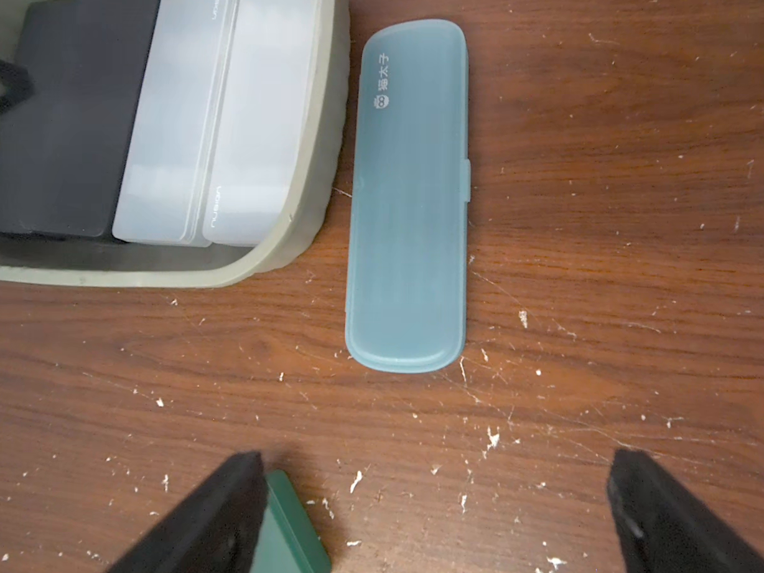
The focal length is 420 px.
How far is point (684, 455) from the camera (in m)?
0.220
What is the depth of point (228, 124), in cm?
30.2
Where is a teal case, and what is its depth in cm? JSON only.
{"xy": [408, 195], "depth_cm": 26.7}
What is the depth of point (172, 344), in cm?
31.1
